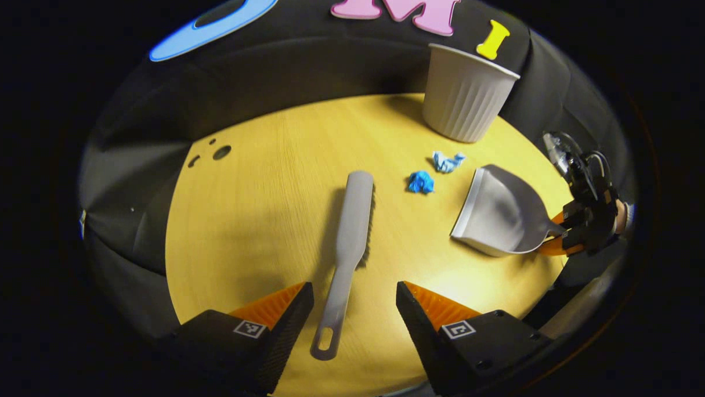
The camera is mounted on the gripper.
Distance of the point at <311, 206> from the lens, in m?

approximately 0.307 m

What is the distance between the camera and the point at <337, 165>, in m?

approximately 0.364 m

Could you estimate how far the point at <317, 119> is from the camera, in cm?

approximately 45.4 cm

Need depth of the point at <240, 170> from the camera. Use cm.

approximately 35.1 cm

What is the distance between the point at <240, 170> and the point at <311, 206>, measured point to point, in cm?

approximately 20.2 cm

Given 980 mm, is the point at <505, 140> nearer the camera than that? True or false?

true

